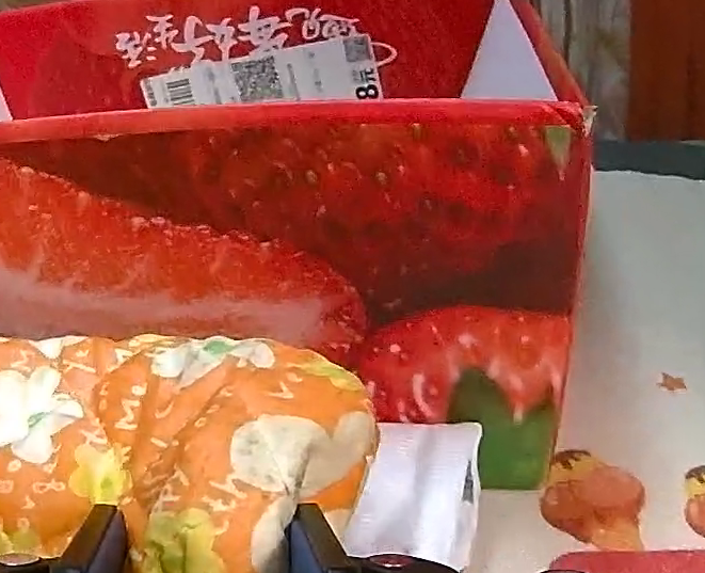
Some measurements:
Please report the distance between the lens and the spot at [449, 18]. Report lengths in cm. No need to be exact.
41 centimetres
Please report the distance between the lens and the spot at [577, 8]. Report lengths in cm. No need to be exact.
63 centimetres
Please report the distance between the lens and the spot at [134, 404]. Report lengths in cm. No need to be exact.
14 centimetres
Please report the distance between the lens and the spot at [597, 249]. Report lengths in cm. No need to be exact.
41 centimetres
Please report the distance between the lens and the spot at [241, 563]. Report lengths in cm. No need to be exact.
12 centimetres
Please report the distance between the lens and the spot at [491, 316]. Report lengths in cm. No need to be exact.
23 centimetres
